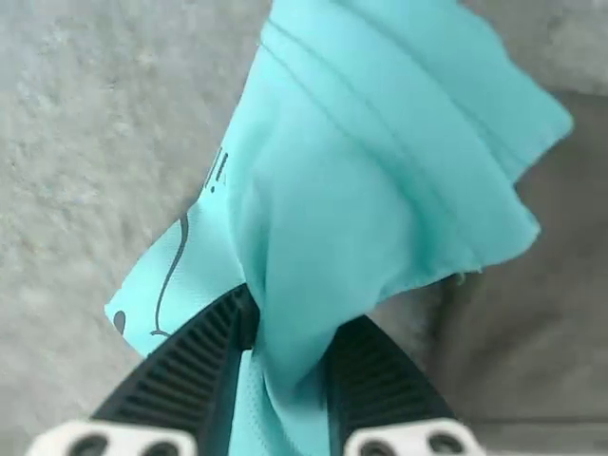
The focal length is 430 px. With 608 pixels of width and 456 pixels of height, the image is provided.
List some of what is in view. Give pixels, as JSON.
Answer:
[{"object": "teal shirt", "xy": [380, 171]}]

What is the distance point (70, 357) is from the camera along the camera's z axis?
0.780 ft

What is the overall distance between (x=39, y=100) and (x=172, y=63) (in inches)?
2.58

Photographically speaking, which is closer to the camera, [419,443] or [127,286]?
[419,443]

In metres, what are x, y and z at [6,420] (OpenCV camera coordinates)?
(-0.182, 0.114, 0.252)

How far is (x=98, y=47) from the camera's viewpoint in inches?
7.54

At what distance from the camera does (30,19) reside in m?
0.189

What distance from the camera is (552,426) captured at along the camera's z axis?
8.31 inches

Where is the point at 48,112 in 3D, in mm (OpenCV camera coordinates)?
(-123, -54, 200)

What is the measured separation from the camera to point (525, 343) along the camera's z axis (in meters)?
0.205

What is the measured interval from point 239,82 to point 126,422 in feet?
0.507

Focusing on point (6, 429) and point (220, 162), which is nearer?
point (220, 162)

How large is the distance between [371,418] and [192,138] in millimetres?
159

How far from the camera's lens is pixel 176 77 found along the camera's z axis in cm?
19.5

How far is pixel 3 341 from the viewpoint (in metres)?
0.236

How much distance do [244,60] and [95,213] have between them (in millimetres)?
105

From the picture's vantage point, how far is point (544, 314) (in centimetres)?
20.4

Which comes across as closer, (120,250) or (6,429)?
(120,250)
